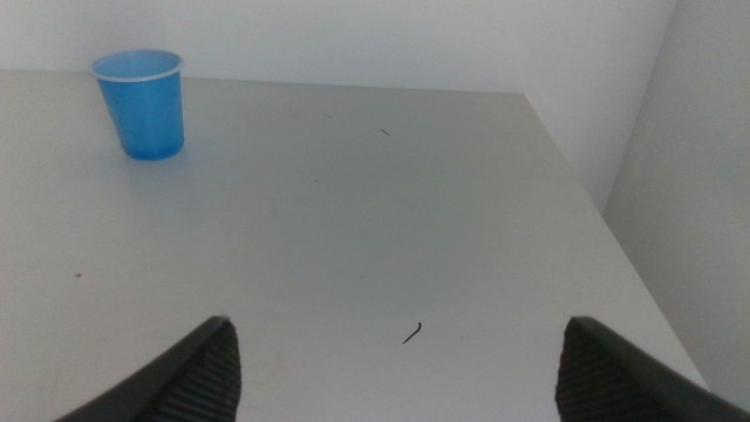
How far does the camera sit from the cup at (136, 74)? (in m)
0.454 m.
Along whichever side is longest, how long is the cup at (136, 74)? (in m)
0.094 m.
